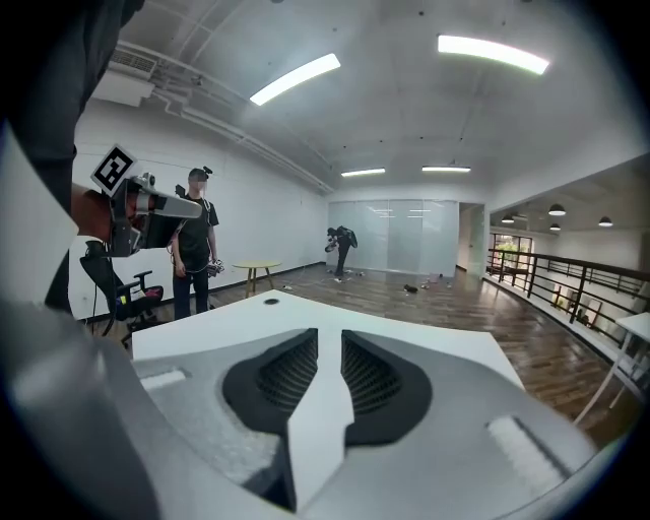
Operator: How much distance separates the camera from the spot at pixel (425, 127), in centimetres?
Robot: 241.4 centimetres
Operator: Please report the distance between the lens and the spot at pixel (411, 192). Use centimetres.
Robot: 400.2 centimetres
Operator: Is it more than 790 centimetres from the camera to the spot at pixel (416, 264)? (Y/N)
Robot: N
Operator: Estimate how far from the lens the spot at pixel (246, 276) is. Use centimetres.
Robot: 288.8 centimetres
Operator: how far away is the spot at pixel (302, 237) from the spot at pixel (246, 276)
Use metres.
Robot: 1.968 metres
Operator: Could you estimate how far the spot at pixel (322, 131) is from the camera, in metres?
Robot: 2.979 metres
